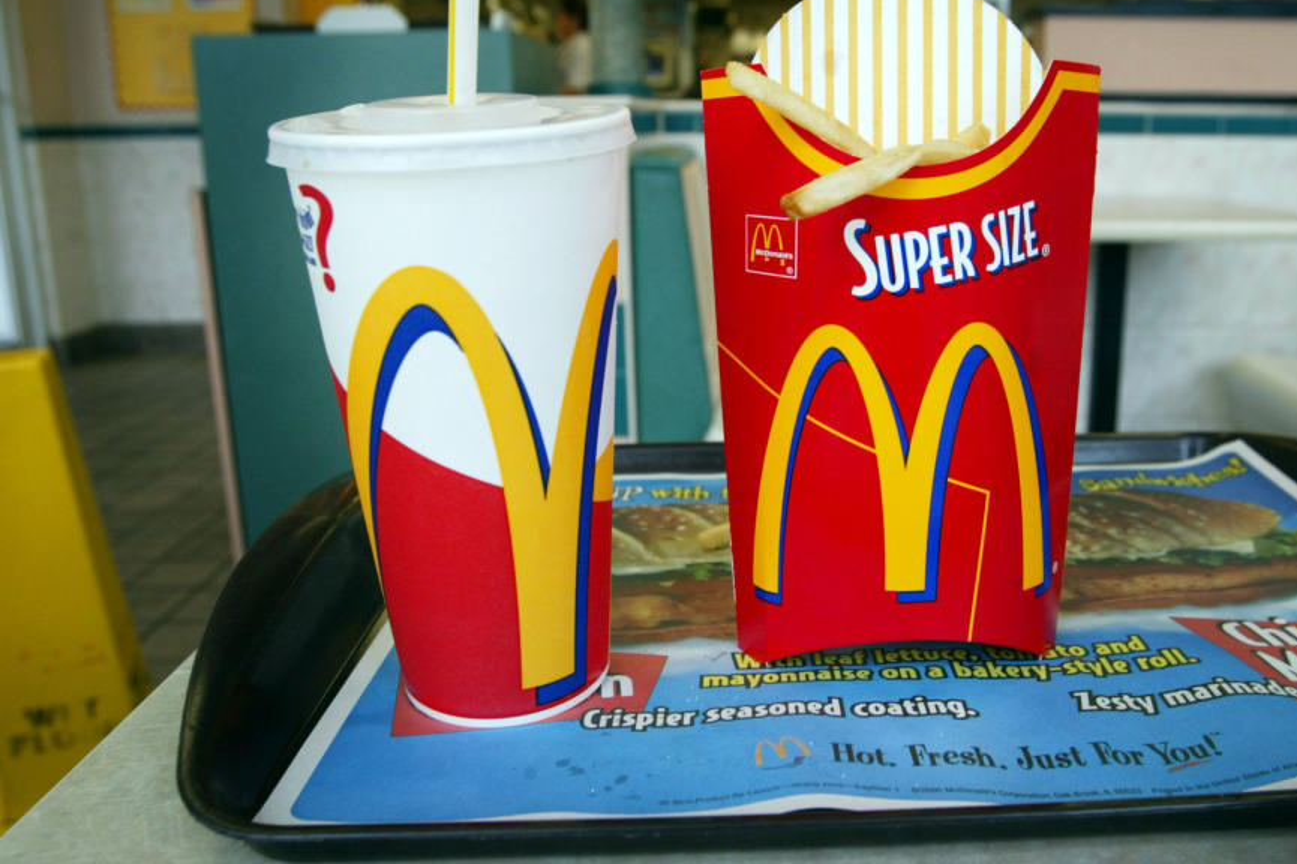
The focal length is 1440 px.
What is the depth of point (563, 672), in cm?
48.2
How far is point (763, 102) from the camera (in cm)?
45.6
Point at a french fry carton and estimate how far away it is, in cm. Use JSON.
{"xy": [900, 327], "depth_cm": 46.6}
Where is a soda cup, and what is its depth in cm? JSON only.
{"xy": [476, 378], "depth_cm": 45.1}
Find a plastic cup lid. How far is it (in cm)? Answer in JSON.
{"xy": [446, 135], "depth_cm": 42.3}
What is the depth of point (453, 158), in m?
0.427
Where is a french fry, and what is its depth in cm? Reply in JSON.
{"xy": [796, 108], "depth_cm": 45.0}
